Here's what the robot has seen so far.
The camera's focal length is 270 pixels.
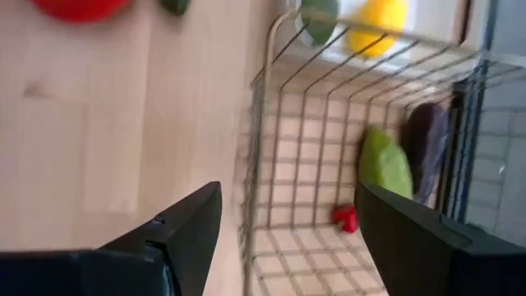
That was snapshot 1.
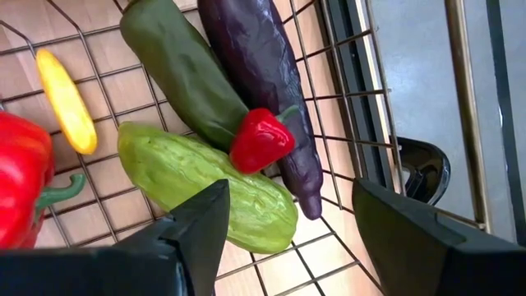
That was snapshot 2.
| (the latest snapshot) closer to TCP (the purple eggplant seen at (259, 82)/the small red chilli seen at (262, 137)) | the small red chilli |
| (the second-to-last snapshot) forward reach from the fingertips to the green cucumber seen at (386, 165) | 7 in |
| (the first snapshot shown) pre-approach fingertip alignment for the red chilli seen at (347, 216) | right by 3 in, down by 5 in |
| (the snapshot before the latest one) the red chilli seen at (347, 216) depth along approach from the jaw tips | 6 in |
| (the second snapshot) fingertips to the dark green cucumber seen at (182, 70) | 4 in |
